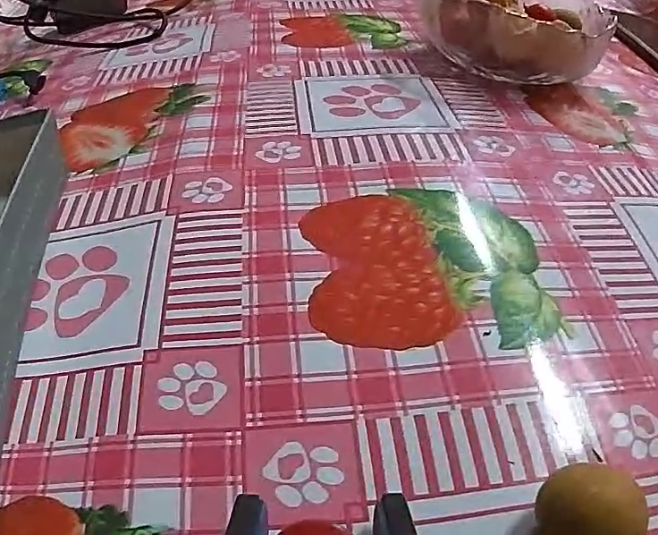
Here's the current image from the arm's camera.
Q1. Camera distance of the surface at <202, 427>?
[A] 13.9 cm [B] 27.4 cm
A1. [A] 13.9 cm

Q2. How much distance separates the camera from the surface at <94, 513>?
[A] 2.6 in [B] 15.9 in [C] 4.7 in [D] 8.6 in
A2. [C] 4.7 in

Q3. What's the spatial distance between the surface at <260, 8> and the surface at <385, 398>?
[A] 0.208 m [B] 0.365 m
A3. [B] 0.365 m

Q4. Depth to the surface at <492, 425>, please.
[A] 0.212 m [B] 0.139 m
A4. [B] 0.139 m

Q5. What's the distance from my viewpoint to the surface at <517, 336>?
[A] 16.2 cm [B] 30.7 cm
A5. [A] 16.2 cm

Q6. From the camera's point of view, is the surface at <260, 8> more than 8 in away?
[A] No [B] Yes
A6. [B] Yes

